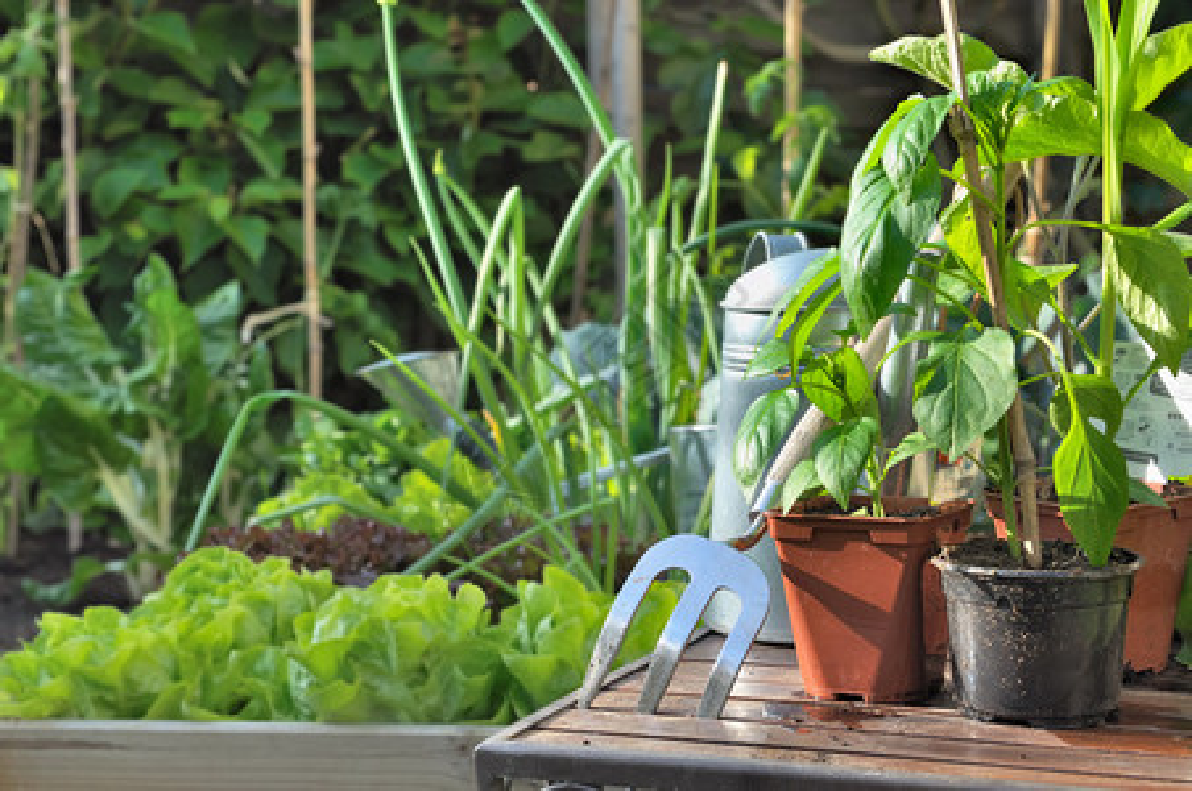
> Report the depth value at the galvanized watering can. (in centimeters) Round it.
Its depth is about 171 cm.
> Give me the depth of the terracotta pot near (861, 594). (in centimeters) Round it.
The camera is 144 cm from the terracotta pot near (861, 594).
> Give me the width of the potted plant near (842, 526), please. (in centimeters) Round it.
About 12 cm, judging by the image.
> How much does the potted plant near (842, 526) measure along its longest side (centimeters)? Round it.
It comes to about 25 cm.
> How wide is the black plastic pot near (1037, 642) from the gripper's point of view (centimeters)? Round it.
It's about 9 cm across.
